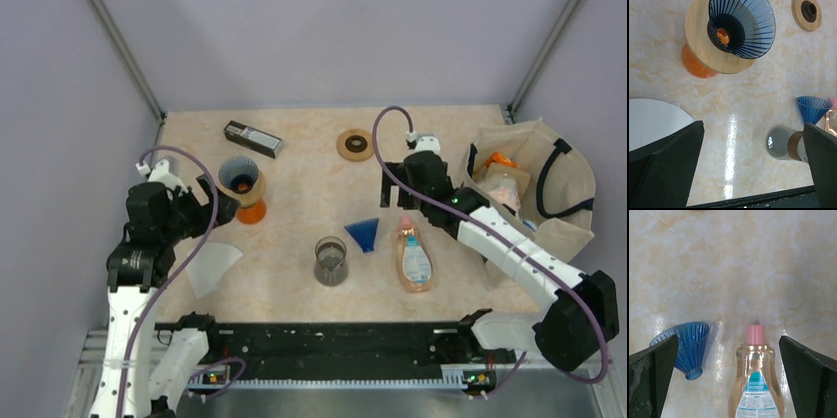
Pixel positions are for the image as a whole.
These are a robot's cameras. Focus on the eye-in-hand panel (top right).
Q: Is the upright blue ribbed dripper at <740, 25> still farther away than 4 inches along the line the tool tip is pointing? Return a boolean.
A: true
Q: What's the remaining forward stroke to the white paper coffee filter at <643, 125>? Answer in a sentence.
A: In the pointing direction, the distance still to close between the jaws and the white paper coffee filter at <643, 125> is 3.6 inches.
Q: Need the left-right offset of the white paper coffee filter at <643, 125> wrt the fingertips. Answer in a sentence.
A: Measured left/right from the fingertips, the white paper coffee filter at <643, 125> sits 7.9 inches left.
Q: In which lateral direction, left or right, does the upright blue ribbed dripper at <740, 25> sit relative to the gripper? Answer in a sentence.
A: In this image, the upright blue ribbed dripper at <740, 25> sits on the gripper's left.
